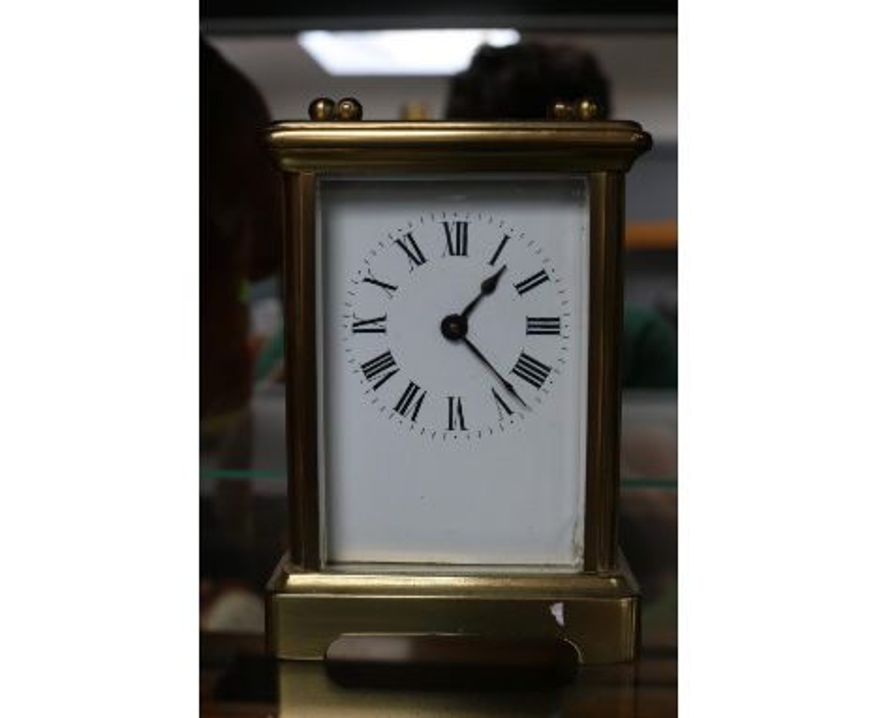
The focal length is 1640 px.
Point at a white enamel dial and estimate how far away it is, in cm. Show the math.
Location: (451, 378)
Endpoints: (451, 179), (451, 566)
Size in pixels = 566 − 179 = 387 px
Physical size ≈ 8.4 cm
Distance from the camera = focal length × physical size / size in pixels = 1640 × 8.4 / 387 = 35.6 cm
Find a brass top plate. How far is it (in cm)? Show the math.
Location: (459, 147)
Endpoints: (271, 147), (650, 143)
Size in pixels = √((650 − 271)² + (147 − 143)²) = 379 px
Physical size ≈ 8.0 cm
Distance from the camera = focal length × physical size / size in pixels = 1640 × 8.0 / 379 = 34.6 cm
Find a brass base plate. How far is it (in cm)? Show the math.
Location: (455, 609)
Endpoints: (267, 606), (639, 613)
Size in pixels = √((639 − 267)² + (613 − 606)²) = 372 px
Physical size ≈ 8.0 cm
Distance from the camera = focal length × physical size / size in pixels = 1640 × 8.0 / 372 = 35.3 cm
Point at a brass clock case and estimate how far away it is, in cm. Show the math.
Location: (451, 591)
Endpoints: (455, 124), (455, 632)
Size in pixels = 632 − 124 = 508 px
Physical size ≈ 10.8 cm
Distance from the camera = focal length × physical size / size in pixels = 1640 × 10.8 / 508 = 34.9 cm
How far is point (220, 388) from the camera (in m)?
0.434
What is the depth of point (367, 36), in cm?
42.4
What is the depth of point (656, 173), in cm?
41.8
